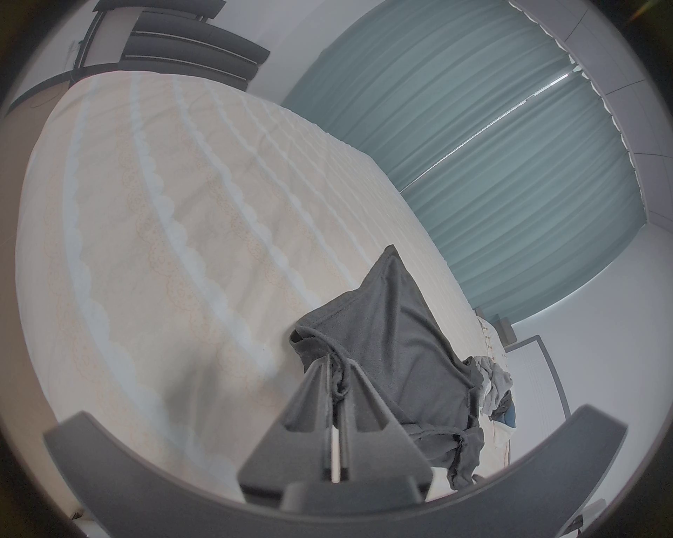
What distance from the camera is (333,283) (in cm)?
21.3

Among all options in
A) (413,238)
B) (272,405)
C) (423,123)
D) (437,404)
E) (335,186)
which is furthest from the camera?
(423,123)

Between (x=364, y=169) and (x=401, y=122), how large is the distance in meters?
0.96

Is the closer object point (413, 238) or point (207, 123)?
point (207, 123)

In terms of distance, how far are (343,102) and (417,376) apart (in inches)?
78.05

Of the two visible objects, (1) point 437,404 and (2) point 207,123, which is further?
(1) point 437,404

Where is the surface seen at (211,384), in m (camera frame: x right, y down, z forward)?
(-0.077, 0.071, 0.087)

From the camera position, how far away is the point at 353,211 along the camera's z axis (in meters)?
0.36

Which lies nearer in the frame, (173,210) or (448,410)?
(173,210)

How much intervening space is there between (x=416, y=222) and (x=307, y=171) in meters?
0.87

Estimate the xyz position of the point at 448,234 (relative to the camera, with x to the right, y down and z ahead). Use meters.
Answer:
(0.942, -0.292, 1.356)

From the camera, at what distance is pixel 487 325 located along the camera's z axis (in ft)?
3.67

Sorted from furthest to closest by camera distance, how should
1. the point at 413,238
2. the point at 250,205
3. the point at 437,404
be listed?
1. the point at 413,238
2. the point at 437,404
3. the point at 250,205

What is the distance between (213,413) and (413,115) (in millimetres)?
1803

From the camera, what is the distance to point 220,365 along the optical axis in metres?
0.10

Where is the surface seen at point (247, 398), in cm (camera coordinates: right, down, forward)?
(-5.8, 8.5, 9.7)

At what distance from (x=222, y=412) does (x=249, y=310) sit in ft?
0.24

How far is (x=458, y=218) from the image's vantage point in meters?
1.28

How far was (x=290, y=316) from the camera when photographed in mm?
153

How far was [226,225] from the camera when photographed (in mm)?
147

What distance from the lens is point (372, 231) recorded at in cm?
37.6

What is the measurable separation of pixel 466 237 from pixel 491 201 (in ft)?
1.18

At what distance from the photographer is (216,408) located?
8.1 cm
